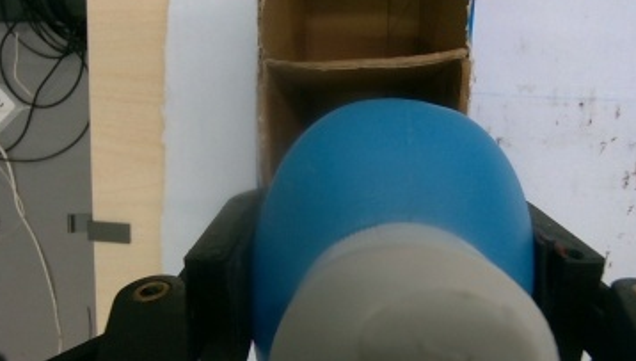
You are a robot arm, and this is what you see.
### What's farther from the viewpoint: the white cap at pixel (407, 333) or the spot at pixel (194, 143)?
The spot at pixel (194, 143).

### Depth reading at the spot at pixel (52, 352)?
About 1181 mm.

